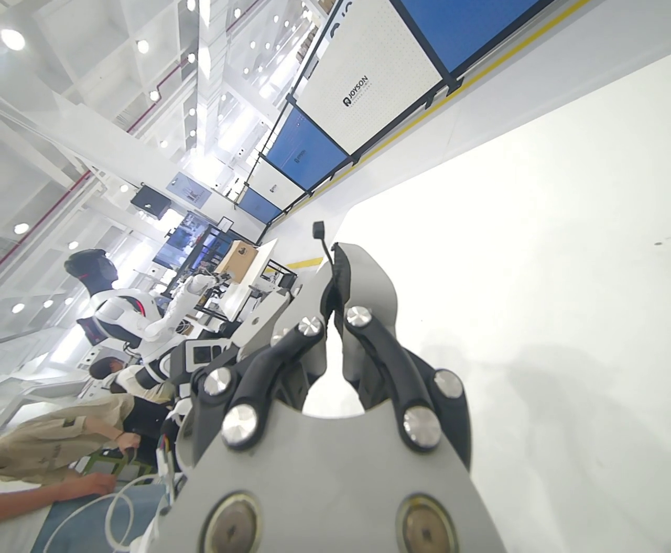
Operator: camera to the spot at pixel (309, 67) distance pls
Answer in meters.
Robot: 2.455m
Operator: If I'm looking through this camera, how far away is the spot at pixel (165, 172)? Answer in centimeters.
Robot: 474.8cm
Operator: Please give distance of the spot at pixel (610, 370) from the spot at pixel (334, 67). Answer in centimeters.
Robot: 288.1cm
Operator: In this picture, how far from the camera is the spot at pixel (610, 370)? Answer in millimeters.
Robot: 160mm
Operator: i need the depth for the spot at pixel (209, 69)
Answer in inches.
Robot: 195.8in
